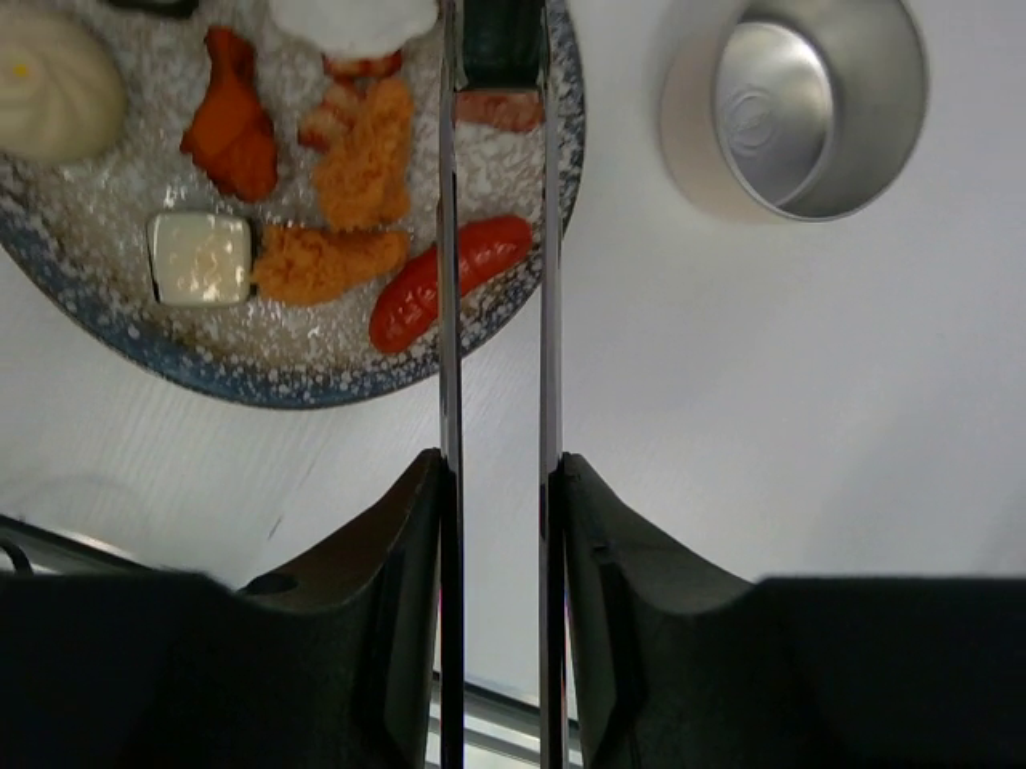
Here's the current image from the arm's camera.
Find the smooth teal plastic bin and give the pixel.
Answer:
I don't see any smooth teal plastic bin in this image.
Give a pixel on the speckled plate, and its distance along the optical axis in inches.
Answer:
210,377, 11.7 inches
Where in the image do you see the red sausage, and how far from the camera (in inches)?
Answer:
411,301, 11.6 inches
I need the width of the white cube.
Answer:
Roughly 1.7 inches.
